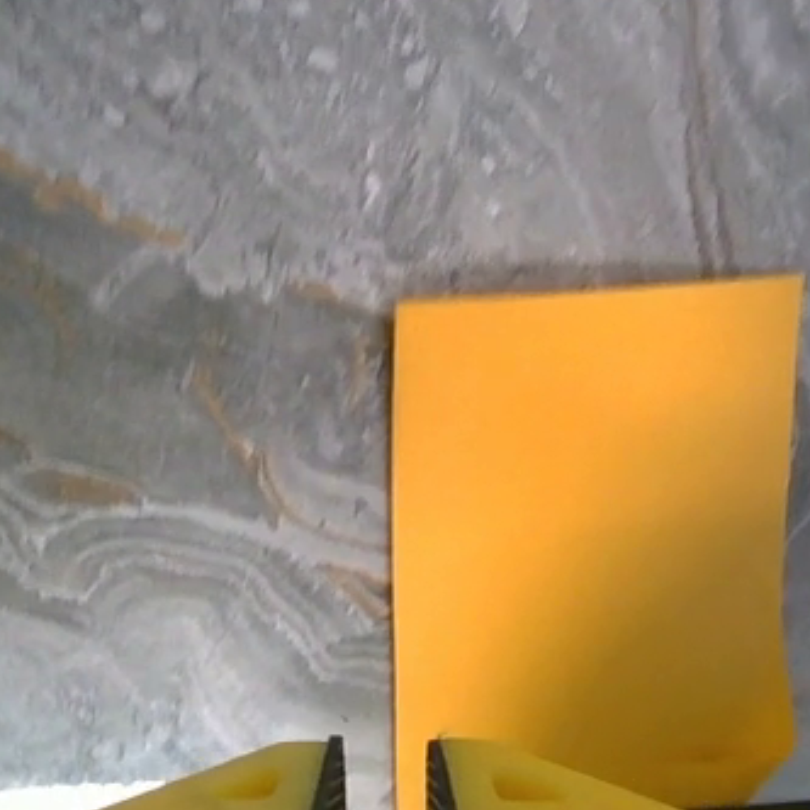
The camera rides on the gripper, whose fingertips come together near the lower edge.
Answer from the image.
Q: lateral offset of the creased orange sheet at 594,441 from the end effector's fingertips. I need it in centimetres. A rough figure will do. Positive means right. +4
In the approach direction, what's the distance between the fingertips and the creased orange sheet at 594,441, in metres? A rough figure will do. 0.08
